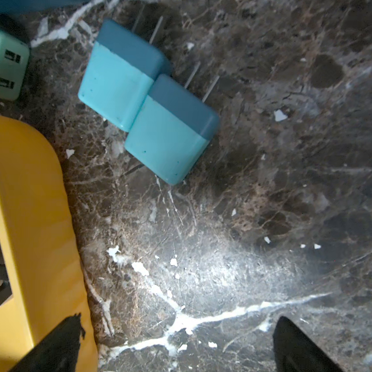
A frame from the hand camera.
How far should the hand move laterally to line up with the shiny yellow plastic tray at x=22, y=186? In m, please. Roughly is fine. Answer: 0.08 metres left.
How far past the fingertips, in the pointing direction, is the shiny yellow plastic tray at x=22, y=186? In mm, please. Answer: 46 millimetres.
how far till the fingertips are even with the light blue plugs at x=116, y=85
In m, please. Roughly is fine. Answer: 0.08 metres.
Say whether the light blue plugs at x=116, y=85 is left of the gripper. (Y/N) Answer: Y.
